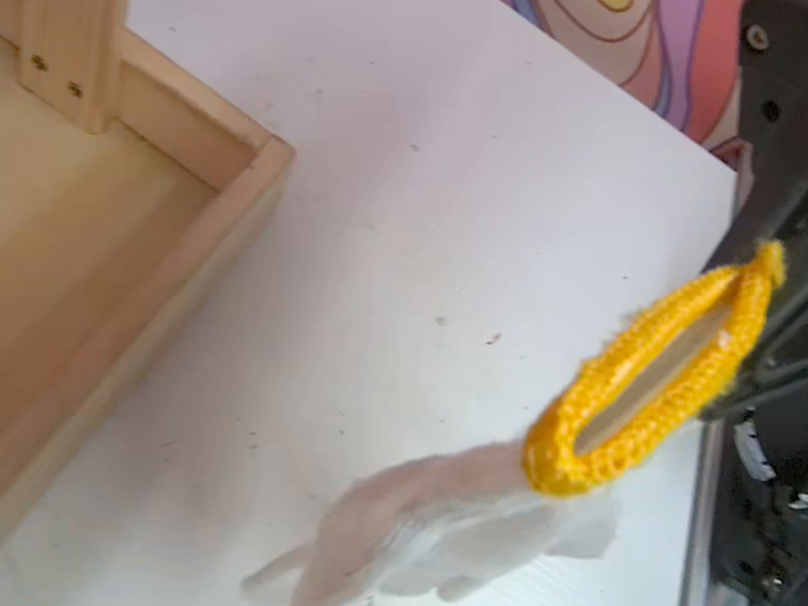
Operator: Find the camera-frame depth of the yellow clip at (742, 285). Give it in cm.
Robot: The depth is 14.2 cm.
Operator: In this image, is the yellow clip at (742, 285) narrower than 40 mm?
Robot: yes
